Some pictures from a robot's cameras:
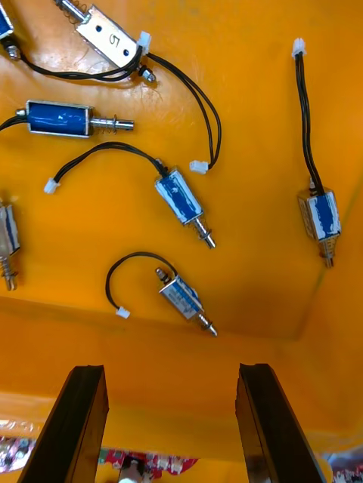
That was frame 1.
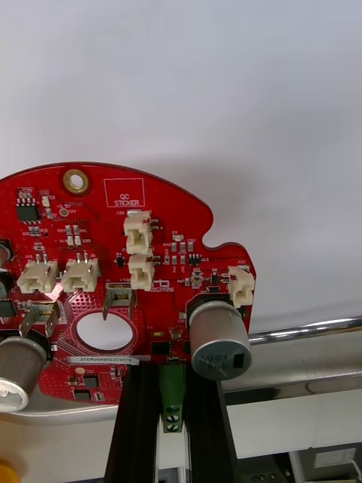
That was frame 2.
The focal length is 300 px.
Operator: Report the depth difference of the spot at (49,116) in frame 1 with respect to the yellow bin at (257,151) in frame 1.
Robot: approximately -0.022 m
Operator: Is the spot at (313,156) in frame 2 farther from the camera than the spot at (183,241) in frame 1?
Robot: no
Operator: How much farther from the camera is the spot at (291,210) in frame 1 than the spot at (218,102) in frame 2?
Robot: 0.069 m
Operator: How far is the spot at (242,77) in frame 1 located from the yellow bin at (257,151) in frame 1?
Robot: approximately 0.039 m
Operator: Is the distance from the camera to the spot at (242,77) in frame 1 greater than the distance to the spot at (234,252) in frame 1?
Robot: no
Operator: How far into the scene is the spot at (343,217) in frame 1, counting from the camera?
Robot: approximately 0.182 m
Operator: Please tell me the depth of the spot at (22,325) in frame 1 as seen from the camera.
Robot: approximately 0.175 m
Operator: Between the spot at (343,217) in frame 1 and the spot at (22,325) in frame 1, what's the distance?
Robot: approximately 0.205 m
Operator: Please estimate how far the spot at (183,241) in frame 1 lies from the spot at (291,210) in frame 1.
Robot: approximately 0.068 m
